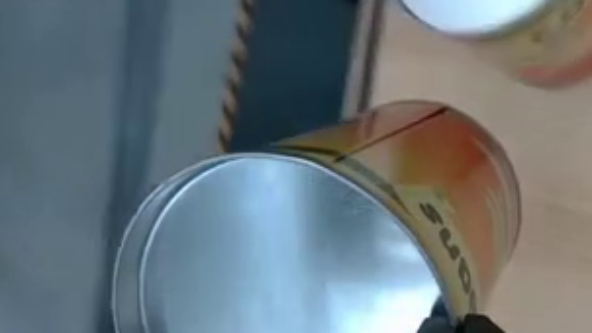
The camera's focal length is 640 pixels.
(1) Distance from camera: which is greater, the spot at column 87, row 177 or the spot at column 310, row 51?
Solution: The spot at column 87, row 177.
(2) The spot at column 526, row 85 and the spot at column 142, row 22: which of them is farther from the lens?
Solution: The spot at column 142, row 22.
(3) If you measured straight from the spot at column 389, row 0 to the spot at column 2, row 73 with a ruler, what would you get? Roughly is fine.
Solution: 2.0 metres.
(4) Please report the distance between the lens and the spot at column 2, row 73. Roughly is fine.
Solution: 2.1 metres.
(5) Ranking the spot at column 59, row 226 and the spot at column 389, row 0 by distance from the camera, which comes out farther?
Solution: The spot at column 59, row 226.
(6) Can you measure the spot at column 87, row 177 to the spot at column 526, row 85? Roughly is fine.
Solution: 1.7 metres.
